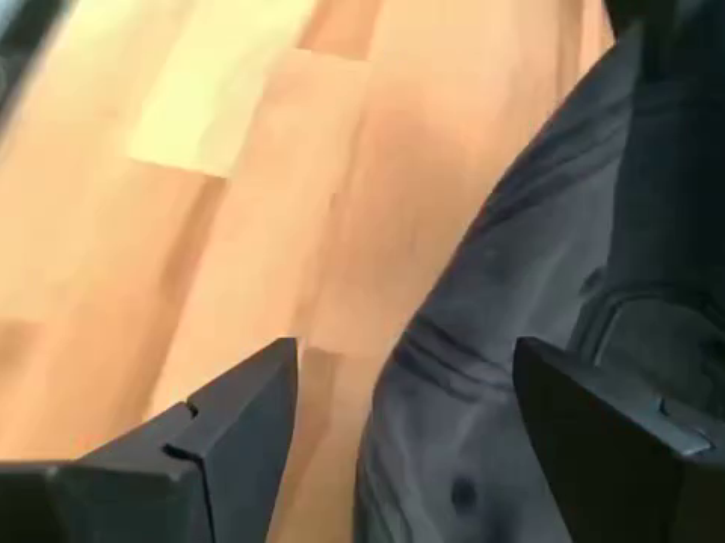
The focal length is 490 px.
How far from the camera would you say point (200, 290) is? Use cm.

Approximately 17.0 centimeters.

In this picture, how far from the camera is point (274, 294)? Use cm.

Approximately 17.0 centimeters.

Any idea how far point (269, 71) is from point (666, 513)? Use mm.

My estimate is 198 millimeters.

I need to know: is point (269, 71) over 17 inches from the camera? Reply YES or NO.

NO

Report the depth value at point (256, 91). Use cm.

It's about 20.0 centimeters away.

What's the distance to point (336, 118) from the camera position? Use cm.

19.6 centimeters or so.

